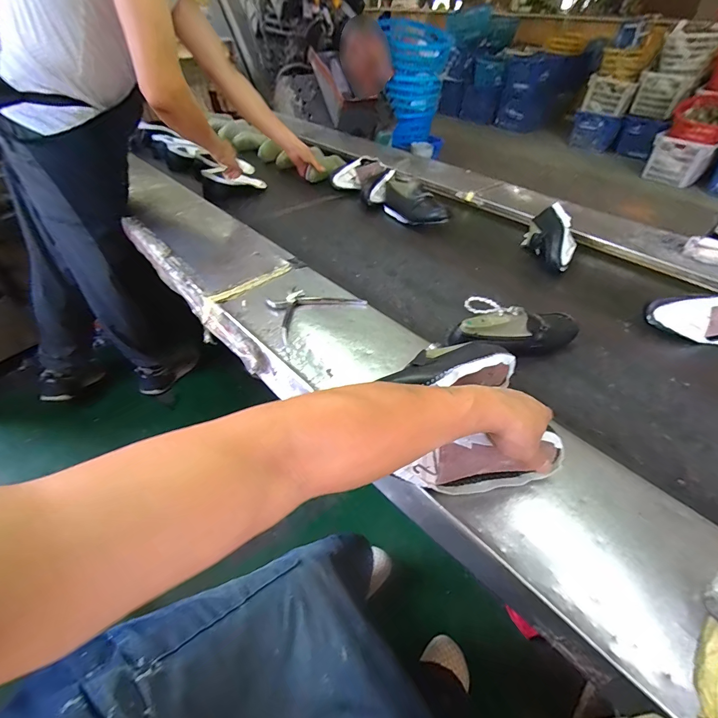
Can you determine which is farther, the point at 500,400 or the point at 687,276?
the point at 687,276

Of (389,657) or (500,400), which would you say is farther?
(389,657)

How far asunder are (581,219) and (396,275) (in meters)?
0.618

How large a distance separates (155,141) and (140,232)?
0.861 metres

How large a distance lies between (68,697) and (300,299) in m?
0.616

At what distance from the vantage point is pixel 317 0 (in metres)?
2.074

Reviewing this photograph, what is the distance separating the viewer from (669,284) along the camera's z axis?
0.882 m

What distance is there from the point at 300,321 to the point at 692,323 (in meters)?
0.758

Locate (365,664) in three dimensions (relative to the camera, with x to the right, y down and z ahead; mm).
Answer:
(8, 394, 477)

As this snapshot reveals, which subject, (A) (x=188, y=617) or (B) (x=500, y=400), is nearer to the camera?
(B) (x=500, y=400)

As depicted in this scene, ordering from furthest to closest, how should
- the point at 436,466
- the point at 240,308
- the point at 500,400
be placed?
the point at 240,308 > the point at 436,466 > the point at 500,400

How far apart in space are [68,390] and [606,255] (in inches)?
71.46

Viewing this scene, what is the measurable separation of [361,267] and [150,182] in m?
0.886

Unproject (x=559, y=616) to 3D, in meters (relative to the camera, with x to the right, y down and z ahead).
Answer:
(0.198, 0.255, 0.365)

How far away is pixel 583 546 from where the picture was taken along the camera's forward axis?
0.407m

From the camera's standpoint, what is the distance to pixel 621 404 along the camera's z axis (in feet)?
2.019

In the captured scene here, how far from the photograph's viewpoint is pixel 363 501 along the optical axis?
111.8 cm

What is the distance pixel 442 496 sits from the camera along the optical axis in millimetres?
441

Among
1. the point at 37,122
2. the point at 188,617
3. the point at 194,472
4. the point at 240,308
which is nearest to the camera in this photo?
the point at 194,472

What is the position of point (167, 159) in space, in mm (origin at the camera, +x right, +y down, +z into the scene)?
(-840, -873, 1618)

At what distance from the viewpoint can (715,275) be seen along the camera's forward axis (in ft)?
2.819

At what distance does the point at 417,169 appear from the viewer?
1286 millimetres

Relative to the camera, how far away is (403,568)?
1.042 metres
